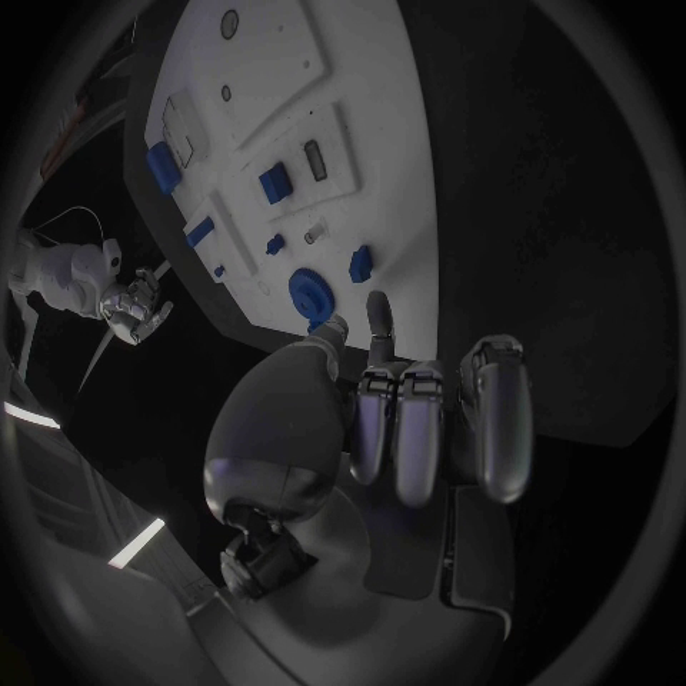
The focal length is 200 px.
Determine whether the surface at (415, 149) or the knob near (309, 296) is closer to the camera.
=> The closer one is the surface at (415, 149).
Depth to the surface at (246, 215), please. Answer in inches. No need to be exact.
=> Estimated at 8 in.
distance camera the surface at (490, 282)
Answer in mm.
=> Close to 124 mm.
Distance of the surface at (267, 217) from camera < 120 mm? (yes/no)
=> no
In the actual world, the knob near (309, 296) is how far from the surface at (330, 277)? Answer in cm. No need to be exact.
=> ~3 cm
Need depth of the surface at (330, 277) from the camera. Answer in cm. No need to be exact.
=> Approximately 20 cm.
